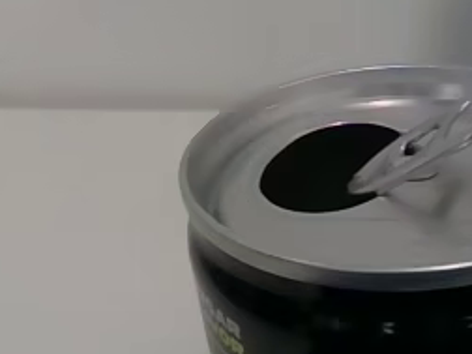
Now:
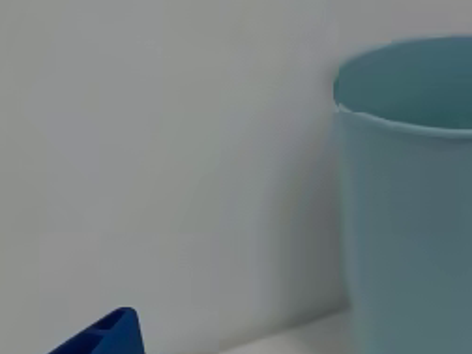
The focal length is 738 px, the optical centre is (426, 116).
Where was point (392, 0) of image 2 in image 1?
out of view
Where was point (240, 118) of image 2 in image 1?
out of view
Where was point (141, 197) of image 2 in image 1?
out of view
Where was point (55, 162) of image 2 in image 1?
out of view
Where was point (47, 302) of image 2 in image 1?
out of view
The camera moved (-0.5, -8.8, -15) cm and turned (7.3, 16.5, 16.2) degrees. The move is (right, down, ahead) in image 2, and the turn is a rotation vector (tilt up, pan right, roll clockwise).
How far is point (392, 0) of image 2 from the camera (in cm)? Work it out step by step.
In image 1: out of view, so can't triangulate
Depth by eye: about 50.7 cm
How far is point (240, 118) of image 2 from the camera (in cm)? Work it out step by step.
In image 1: out of view, so can't triangulate
Depth by eye: about 49.0 cm
